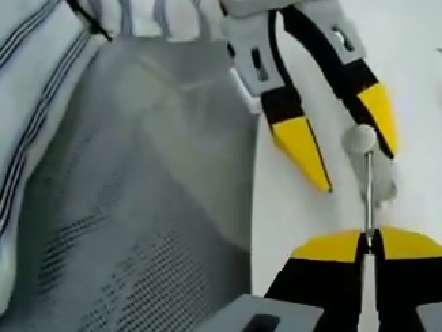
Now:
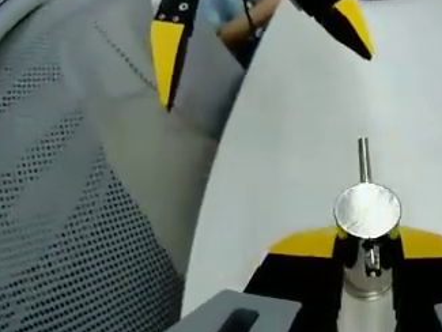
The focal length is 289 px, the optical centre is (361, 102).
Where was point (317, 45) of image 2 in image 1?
hidden
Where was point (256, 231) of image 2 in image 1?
[298, 183]
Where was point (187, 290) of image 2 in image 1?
[256, 234]
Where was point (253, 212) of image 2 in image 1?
[294, 171]
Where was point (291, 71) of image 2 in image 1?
[303, 64]
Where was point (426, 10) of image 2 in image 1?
out of view
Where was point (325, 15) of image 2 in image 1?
moved
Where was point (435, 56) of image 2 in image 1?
[416, 31]
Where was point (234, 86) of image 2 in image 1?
hidden
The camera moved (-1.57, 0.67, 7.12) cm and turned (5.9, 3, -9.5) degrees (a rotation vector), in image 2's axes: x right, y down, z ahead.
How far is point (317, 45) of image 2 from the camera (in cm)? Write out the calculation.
Same point in image 1: hidden, so can't triangulate
Estimated depth ≈ 32.3 cm
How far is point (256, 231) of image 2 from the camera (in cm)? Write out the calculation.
Same point in image 1: (298, 183)
Lens distortion: too large to triangulate
Estimated depth ≈ 13.9 cm
